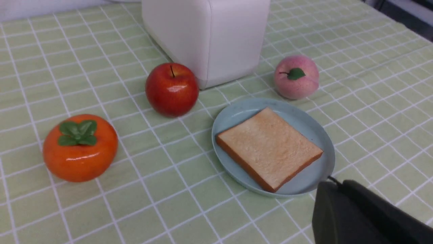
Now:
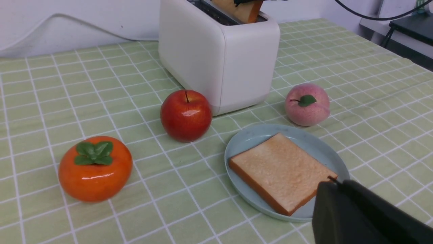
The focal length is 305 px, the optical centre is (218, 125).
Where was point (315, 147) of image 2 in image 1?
[303, 121]
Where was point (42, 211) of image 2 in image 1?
[29, 191]
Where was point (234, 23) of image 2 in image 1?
out of view
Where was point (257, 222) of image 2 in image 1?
[243, 198]
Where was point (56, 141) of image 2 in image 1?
[39, 117]
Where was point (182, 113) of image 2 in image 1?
[168, 88]
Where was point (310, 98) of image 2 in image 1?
[299, 71]
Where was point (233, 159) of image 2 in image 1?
[220, 135]
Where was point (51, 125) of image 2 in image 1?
[33, 100]
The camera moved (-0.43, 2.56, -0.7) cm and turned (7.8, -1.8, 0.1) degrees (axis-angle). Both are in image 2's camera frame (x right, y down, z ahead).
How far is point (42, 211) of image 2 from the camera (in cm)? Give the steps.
Same point in image 1: (29, 191)
Lens distortion: small
Without the rotation = (29, 191) rotated by (-7.8, 1.8, -0.1) degrees = (35, 235)
Parallax in y = 235 − 211 = 24 px
Pixels from centre = 235 − 125 = 110 px
Depth = (focal length × move down − pixels from centre × move ahead) / parallax = (305 × 2.56 − 110 × (-0.7)) / 24 = (780.8 − (-77)) / 24 = 857.8 / 24 = 35.7 cm
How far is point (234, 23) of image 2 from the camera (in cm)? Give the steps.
Same point in image 1: out of view, so can't triangulate
Estimated depth ≈ 47.9 cm
